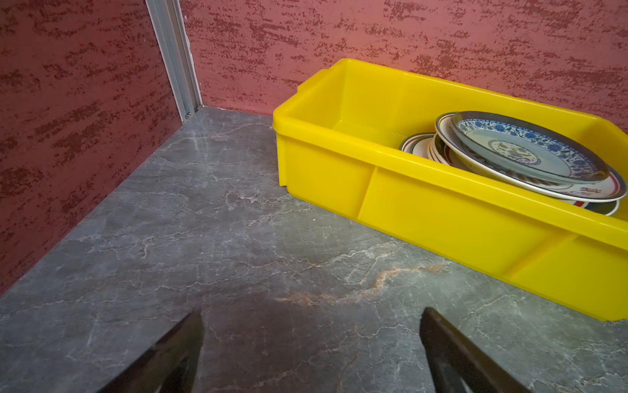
Let me know the depth of the point at x=403, y=265. Use m.
Answer: 0.224 metres
Let me know the depth of the point at x=543, y=110. Use m.
Answer: 0.300 metres
Let me know the depth of the point at x=274, y=215. Use m.
Answer: 0.253 metres
Let me know the depth of the point at x=454, y=26. Use m.
Answer: 0.324 metres
